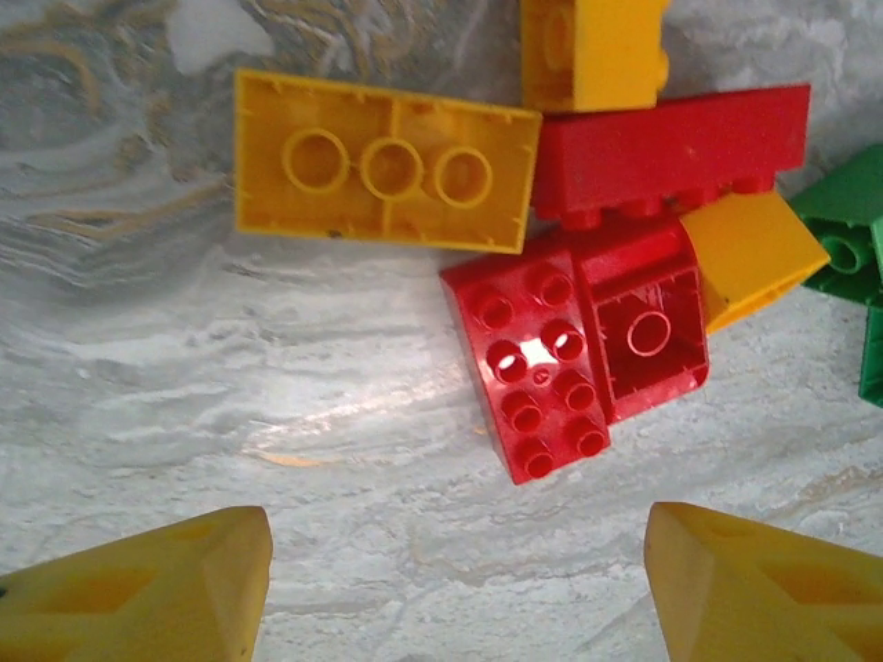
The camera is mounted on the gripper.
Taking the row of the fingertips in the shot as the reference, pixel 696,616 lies below it.
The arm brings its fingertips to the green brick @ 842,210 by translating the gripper 0.109 meters right, 0.037 meters up and 0.084 meters forward.
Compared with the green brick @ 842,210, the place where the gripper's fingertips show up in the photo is lower.
